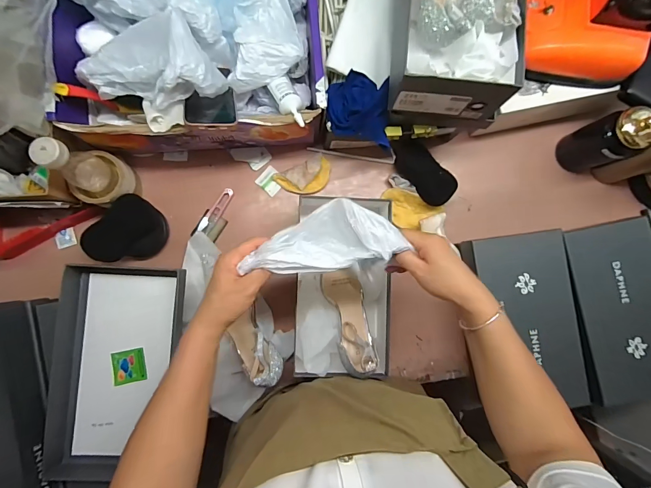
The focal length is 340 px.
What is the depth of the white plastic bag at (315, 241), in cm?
40.7
